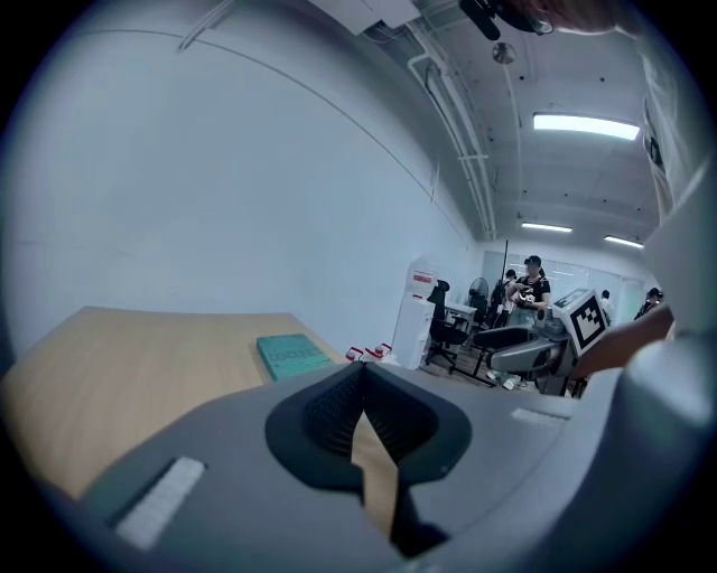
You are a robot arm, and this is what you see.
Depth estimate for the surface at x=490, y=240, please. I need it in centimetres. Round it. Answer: About 355 cm
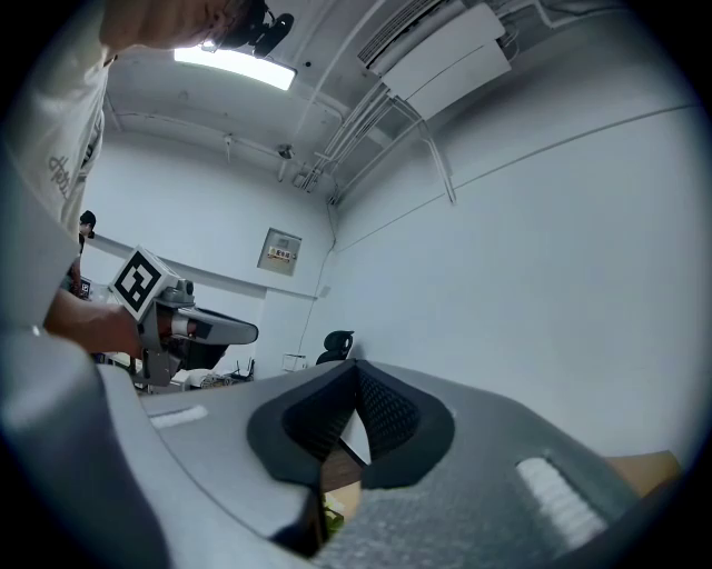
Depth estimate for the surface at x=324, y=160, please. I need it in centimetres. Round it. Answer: About 176 cm
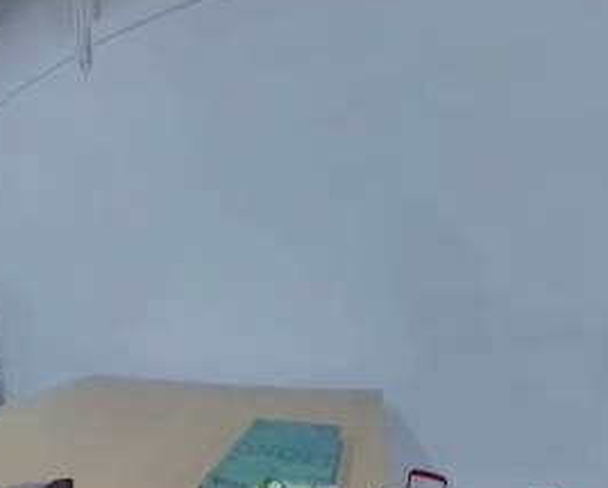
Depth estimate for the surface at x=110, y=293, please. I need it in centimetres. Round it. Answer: About 108 cm
